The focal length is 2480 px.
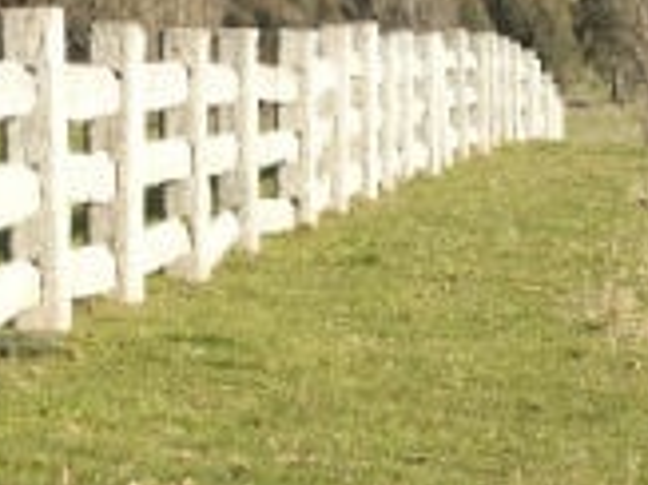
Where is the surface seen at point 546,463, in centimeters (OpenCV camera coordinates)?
(98, 98, 1099)

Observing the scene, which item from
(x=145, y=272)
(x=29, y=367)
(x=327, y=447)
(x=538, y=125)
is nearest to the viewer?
(x=327, y=447)

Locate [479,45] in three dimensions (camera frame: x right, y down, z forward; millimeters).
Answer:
(2461, -3147, 39677)

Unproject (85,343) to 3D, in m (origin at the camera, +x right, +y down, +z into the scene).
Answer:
(-1.34, 0.58, 14.47)

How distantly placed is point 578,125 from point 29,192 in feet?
205

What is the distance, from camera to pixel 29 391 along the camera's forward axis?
12597mm

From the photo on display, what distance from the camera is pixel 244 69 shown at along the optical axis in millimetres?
20293

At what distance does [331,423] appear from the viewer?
39.5ft

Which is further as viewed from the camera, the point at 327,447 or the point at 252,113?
the point at 252,113

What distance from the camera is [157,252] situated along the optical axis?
17.2 m

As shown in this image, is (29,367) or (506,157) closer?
(29,367)

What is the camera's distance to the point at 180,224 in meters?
17.9

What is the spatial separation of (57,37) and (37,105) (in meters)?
0.59

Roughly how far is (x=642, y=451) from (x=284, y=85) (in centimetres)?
1077

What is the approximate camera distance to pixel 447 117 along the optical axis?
3417 cm

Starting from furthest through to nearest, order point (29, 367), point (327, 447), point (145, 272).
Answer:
point (145, 272)
point (29, 367)
point (327, 447)

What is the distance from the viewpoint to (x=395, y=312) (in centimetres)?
1655

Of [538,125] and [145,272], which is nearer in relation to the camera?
[145,272]

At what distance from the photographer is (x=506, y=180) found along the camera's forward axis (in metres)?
30.6

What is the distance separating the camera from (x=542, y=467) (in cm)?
1086

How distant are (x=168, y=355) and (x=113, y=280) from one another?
2154 millimetres

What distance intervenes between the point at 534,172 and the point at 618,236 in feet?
32.9

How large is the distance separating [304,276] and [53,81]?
13.9 feet
